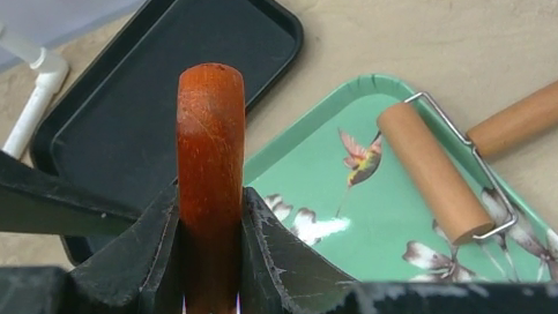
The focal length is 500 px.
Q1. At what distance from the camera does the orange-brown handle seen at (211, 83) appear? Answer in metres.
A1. Roughly 0.105 m from the viewpoint.

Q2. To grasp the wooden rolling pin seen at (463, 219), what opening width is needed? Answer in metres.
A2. My estimate is 0.030 m.

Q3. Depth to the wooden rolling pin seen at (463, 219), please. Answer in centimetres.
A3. Around 32.1 cm.

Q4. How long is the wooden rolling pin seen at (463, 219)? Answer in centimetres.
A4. 10.6 cm or so.

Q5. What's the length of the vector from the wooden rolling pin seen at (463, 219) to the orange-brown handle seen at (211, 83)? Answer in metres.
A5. They're about 0.278 m apart.

